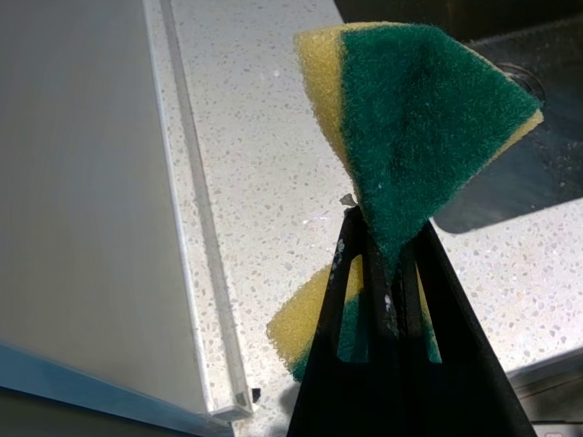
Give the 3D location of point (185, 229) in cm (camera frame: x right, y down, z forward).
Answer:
(-7.3, 0.8, 33.7)

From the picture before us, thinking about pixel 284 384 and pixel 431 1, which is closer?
pixel 284 384

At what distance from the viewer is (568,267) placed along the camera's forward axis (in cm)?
30.3

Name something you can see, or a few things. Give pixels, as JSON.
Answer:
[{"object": "yellow-and-green sponge", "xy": [415, 122]}]

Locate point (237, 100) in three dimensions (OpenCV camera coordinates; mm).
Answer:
(-45, -101, 417)

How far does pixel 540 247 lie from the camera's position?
0.312m

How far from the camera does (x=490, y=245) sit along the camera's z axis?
1.049 ft

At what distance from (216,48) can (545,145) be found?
1.443 ft

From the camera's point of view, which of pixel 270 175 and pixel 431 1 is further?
pixel 431 1

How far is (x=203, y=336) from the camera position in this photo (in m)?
0.298

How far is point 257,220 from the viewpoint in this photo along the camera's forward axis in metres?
0.352

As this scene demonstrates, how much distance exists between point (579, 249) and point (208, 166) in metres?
0.283

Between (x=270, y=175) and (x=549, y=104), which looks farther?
(x=549, y=104)

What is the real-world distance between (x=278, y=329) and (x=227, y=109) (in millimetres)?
201

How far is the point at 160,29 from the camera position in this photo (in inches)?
18.06

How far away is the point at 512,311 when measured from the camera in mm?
293

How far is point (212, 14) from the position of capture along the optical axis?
47.7 cm

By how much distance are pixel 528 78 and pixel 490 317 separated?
0.502 m
